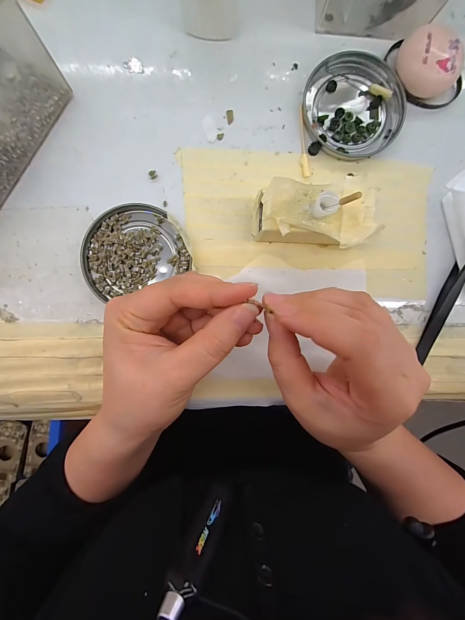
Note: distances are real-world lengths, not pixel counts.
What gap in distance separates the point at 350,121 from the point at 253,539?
310mm

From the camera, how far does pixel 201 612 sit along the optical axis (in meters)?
0.144

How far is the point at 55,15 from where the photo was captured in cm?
22.3

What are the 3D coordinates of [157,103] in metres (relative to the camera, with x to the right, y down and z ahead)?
(-0.059, -0.160, 0.224)

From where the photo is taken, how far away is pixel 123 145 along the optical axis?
0.730 ft

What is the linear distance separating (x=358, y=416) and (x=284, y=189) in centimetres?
14.5

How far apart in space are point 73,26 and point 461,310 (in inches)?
14.97

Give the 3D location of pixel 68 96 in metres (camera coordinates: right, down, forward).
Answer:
(-0.123, -0.160, 0.216)

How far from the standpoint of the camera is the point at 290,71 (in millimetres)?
229

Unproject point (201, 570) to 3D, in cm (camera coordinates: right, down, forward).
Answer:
(-1.7, 14.6, 16.1)

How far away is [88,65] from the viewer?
221mm

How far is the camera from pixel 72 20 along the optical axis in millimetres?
224

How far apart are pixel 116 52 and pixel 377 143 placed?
0.711 ft

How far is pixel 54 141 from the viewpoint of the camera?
0.219 m

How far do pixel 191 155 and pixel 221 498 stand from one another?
254mm

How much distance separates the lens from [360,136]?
23.0cm

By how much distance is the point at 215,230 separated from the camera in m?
0.227

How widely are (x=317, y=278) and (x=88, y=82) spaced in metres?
0.231
